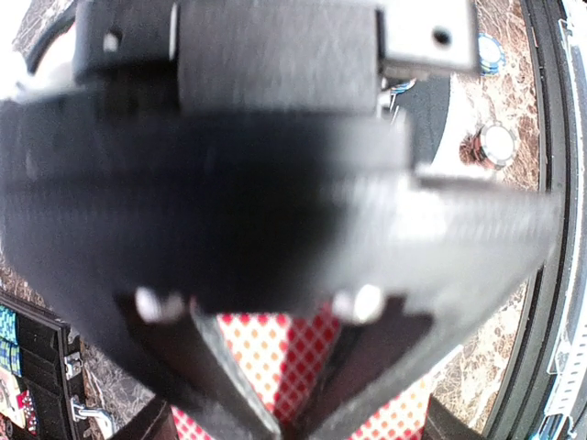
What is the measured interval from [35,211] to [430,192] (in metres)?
0.04

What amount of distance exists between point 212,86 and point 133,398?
33.9 centimetres

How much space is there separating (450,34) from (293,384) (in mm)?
70

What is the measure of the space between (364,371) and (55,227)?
48 millimetres

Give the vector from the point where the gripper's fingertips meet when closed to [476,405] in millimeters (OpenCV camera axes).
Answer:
(183, 125, 137)

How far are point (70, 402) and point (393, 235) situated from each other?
0.37 m

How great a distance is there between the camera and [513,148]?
0.692 feet

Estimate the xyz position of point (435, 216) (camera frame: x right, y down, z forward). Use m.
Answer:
(0.014, 0.000, 0.028)

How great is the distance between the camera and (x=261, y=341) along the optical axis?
62 millimetres

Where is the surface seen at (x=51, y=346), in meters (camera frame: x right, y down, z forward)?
(-0.239, 0.129, 0.242)

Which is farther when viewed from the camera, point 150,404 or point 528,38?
point 528,38

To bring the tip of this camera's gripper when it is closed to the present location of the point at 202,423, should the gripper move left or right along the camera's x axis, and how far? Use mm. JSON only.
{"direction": "left", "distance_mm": 18}

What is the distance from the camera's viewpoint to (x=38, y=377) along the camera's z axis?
0.839ft

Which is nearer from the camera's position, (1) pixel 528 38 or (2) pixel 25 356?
(1) pixel 528 38

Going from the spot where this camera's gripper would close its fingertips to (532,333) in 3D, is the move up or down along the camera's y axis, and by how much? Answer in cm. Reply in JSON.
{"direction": "down", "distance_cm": 5.4}

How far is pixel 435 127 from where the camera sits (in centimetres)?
24.0

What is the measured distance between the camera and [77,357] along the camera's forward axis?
10.29 inches

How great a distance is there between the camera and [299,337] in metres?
0.06

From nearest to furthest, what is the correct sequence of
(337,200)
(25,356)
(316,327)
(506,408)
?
(337,200) < (316,327) < (506,408) < (25,356)

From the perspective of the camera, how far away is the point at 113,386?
0.877 feet

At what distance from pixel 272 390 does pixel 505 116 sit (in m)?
0.30

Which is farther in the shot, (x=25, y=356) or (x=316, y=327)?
(x=25, y=356)

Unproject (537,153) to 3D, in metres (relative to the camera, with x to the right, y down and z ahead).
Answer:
(0.241, -0.065, 0.230)

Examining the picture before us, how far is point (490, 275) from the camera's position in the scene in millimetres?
30

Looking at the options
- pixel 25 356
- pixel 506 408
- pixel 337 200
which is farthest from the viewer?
pixel 25 356

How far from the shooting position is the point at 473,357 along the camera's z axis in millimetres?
232

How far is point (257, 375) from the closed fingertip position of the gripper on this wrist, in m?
0.04
